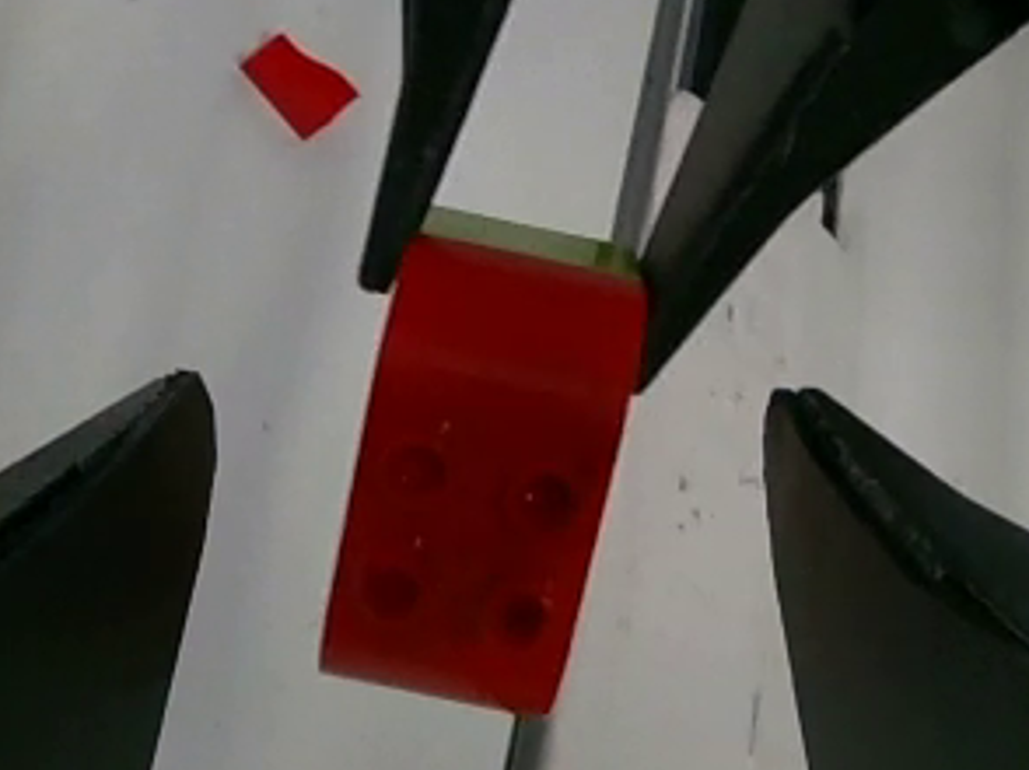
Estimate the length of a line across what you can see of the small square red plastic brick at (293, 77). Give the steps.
Physical size ≈ 3.2 cm
Endpoints: (262, 47), (334, 118)
Size in pixels = √((334 − 262)² + (118 − 47)²) = 101 px
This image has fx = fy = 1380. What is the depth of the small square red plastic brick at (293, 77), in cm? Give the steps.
Depth = focal length × physical size / size in pixels = 1380 × 3.2 / 101 = 43.7 cm
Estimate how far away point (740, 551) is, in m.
0.505
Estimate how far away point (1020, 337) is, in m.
0.686
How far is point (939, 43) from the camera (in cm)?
14.7
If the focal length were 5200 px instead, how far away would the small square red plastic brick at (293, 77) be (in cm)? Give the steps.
Depth = focal length × physical size / size in pixels = 5200 × 3.2 / 101 = 164.8 cm
